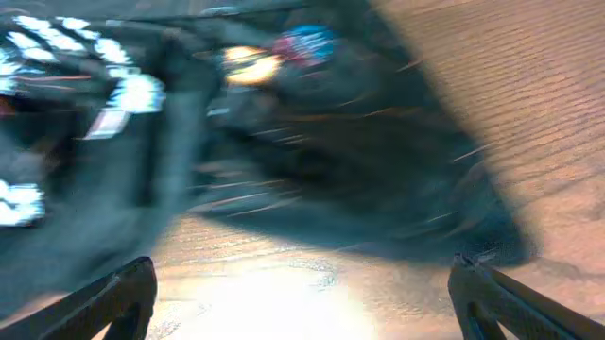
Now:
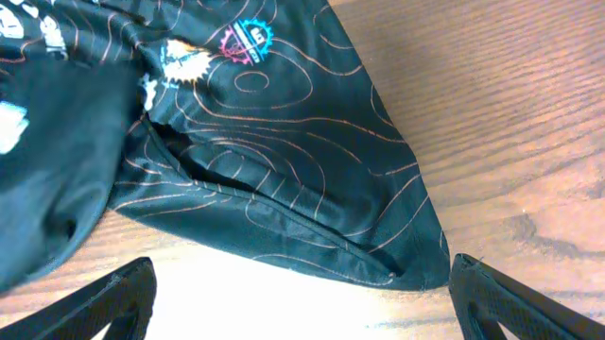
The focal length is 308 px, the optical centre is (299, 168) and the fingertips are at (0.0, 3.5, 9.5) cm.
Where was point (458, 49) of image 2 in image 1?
[457, 74]
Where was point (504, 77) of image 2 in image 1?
[502, 101]
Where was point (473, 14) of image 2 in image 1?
[469, 41]
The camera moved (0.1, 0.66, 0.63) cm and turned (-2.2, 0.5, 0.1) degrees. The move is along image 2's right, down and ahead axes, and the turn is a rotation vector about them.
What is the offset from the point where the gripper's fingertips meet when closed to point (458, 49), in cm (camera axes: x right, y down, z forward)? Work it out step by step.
In image 1: (457, 74)
Lens distortion: small
Without the rotation = (457, 74) rotated by (2.2, -0.5, -0.1) degrees = (455, 61)
Parallax in y = 61 - 49 = 12 px
Pixels from centre = 61 - 168 = -107 px
Depth = (focal length * move down - pixels from centre * move ahead) / parallax = (308 * 0.66 - (-107) * 0.63) / 12 = (203.28 - (-67.41)) / 12 = 270.69 / 12 = 22.6 cm
Right of the camera = (x - centre x) * depth / focal length = (458 - 299) * 22.6 / 308 = 11.7 cm
Down from the camera = (y - centre y) * depth / focal length = (49 - 168) * 22.6 / 308 = -8.7 cm
From the fingertips = (right, down, depth) - fingertips = (11.7, -8.7, 22.6) - (0.0, 3.5, 9.5) = (11.7, -12.2, 13.1) cm
Would the fingertips close on that exact spot? no
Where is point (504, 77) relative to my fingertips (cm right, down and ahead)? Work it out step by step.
In image 1: (502, 101)
Lens distortion: small
Without the rotation = (502, 101) rotated by (2.2, -0.5, -0.1) degrees = (500, 89)
Parallax in y = 89 - 77 = 12 px
Pixels from centre = 89 - 168 = -79 px
Depth = (focal length * move down - pixels from centre * move ahead) / parallax = (308 * 0.66 - (-79) * 0.63) / 12 = (203.28 - (-49.77)) / 12 = 253.05 / 12 = 21.1 cm
Right of the camera ~ 14.2 cm
Down from the camera ~ -6.3 cm
From the fingertips = (right, down, depth) - fingertips = (14.2, -6.3, 21.1) - (0.0, 3.5, 9.5) = (14.2, -9.8, 11.6) cm
Would the fingertips close on that exact spot? no
